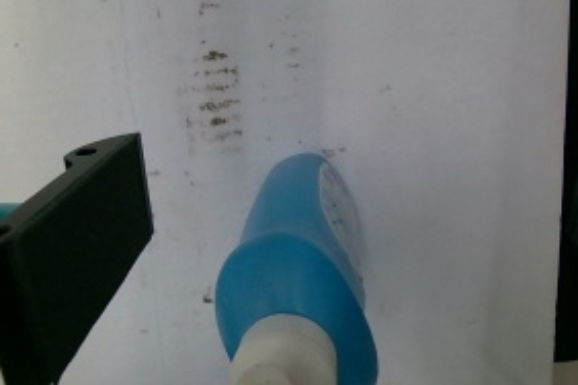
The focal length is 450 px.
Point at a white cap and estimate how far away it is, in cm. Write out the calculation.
Location: (285, 357)
Edges: (238, 349), (333, 349)
Span in pixels = 333 − 238 = 95 px
Physical span ≈ 2.9 cm
Distance from the camera = focal length × physical span / span in pixels = 450 × 2.9 / 95 = 13.7 cm
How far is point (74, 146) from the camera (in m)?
0.326
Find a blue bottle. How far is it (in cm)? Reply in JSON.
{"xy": [292, 295], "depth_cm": 14.9}
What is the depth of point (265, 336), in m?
0.135
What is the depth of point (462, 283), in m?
0.327
